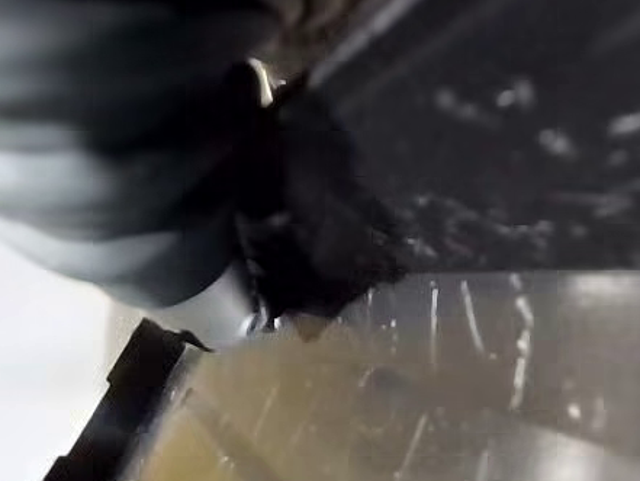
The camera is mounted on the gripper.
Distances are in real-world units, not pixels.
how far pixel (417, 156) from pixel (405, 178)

0.004 metres

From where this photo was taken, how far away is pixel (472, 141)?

The depth is 0.059 metres.

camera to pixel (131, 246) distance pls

0.073 metres from the camera.

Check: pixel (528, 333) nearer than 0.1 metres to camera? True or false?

True

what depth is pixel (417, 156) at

About 0.064 metres.

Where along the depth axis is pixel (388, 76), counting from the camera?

About 0.057 metres from the camera.

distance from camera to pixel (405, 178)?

Close to 0.067 metres.

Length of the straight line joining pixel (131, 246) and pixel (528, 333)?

I'd say 0.063 metres.

